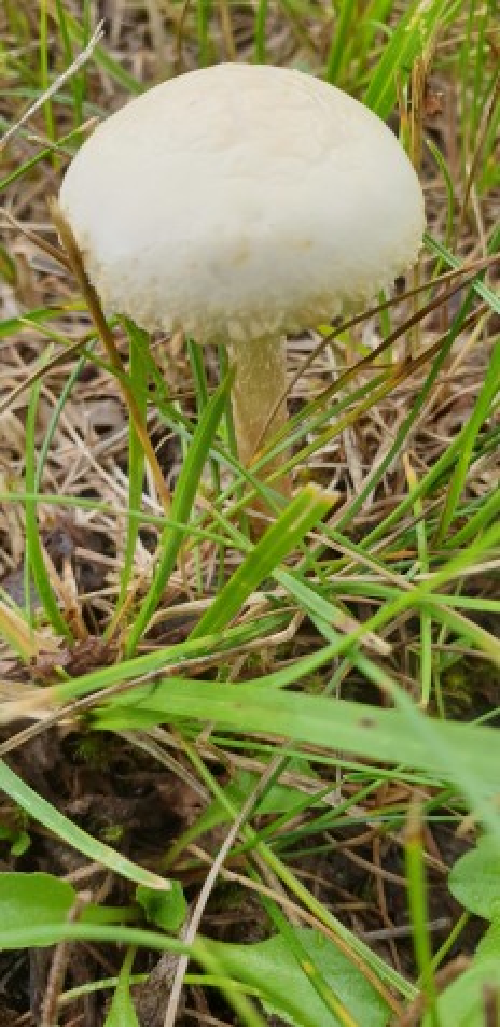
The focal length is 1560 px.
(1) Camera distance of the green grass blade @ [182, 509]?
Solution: Its depth is about 234 mm.
